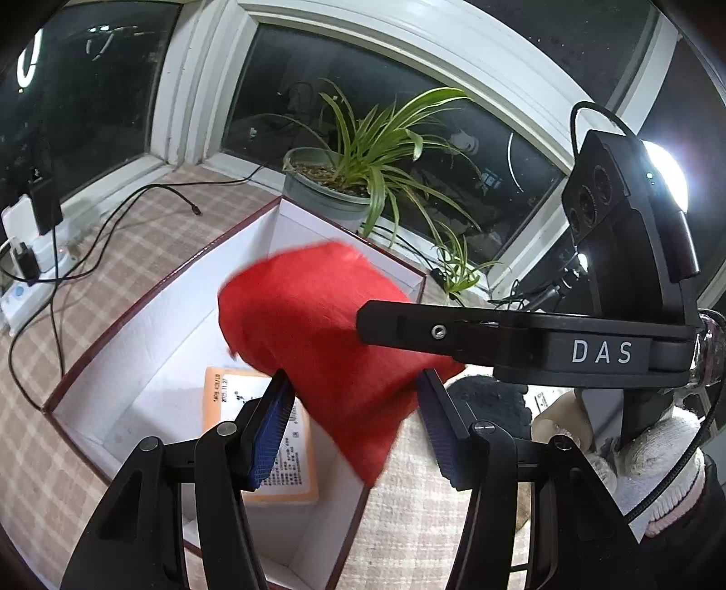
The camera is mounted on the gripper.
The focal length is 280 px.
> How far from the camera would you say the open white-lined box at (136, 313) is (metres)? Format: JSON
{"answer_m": 0.141}
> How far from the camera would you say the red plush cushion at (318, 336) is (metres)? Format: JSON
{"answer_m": 0.110}
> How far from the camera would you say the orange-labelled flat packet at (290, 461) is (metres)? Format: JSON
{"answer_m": 0.169}
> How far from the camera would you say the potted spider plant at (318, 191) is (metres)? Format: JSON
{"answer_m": 0.311}
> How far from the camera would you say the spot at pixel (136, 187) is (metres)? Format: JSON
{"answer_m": 0.326}
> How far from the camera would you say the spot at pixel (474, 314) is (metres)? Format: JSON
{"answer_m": 0.085}
